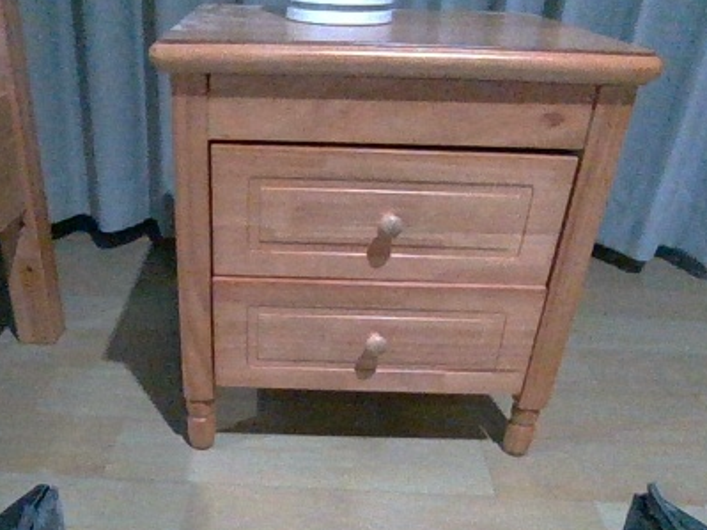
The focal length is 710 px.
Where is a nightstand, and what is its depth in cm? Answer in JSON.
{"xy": [394, 185], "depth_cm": 70.2}
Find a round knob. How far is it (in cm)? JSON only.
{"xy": [390, 226], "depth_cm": 71.7}
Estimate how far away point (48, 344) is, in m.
1.093
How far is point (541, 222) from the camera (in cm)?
71.6
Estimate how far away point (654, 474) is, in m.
0.865
